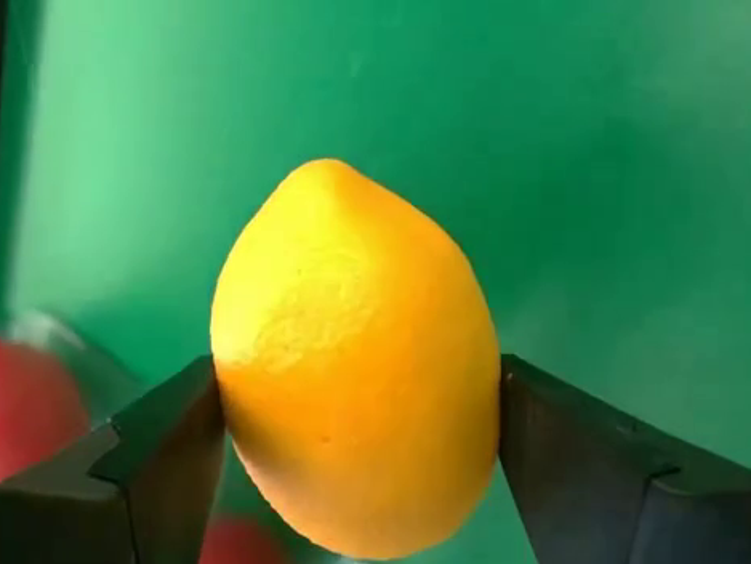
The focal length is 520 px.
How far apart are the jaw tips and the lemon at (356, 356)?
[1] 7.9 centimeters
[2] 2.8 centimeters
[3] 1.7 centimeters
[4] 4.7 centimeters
[2] 2.8 centimeters
